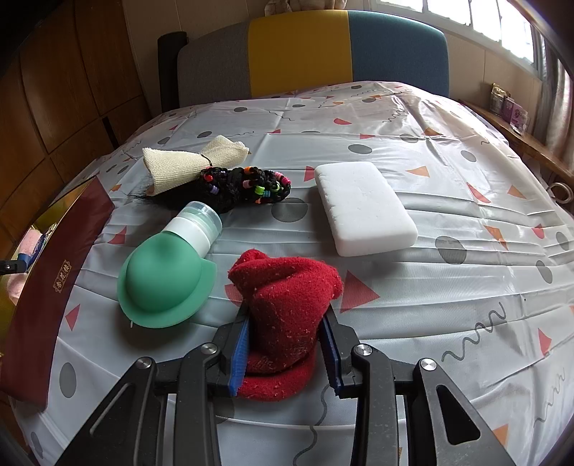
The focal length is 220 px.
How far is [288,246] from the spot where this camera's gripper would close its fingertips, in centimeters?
4.7

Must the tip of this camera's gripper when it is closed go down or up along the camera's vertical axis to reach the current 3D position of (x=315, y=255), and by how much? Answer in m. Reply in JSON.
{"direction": "up", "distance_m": 0.033}

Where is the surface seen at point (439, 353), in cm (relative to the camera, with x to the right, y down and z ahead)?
(8.9, 6.0, 9.4)

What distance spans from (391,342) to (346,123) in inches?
13.45

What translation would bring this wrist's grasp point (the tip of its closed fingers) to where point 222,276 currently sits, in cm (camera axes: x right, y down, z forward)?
(-4.4, -1.8, 1.5)

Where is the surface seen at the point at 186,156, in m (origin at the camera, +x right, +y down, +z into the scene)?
(-0.092, -0.087, 0.177)

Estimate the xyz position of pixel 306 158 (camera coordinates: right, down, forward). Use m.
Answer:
(0.025, -0.106, 0.238)

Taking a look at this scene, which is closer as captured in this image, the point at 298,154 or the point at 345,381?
the point at 345,381

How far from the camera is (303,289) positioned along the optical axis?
0.094m

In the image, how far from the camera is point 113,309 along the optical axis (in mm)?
129

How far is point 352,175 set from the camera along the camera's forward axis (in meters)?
0.171

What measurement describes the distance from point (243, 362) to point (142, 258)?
0.091 meters

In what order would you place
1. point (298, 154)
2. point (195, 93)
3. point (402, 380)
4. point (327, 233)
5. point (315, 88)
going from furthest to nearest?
1. point (195, 93)
2. point (315, 88)
3. point (298, 154)
4. point (327, 233)
5. point (402, 380)

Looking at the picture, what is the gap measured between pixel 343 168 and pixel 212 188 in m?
0.113

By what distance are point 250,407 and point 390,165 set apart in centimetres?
25.6

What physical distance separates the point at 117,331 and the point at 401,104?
52.5 centimetres

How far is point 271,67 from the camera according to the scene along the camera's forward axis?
0.598 metres

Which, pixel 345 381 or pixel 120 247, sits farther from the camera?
pixel 120 247

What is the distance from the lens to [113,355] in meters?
0.106

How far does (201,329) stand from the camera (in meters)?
0.121

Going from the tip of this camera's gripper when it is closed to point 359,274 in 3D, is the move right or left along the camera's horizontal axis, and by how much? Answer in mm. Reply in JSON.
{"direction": "right", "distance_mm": 47}

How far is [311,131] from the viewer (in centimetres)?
30.4

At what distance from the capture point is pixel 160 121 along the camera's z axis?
54.1 cm

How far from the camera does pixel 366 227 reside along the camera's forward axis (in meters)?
0.133

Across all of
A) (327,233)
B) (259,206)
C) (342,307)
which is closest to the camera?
(342,307)

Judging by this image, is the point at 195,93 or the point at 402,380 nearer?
the point at 402,380

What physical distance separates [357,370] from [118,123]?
1469 mm
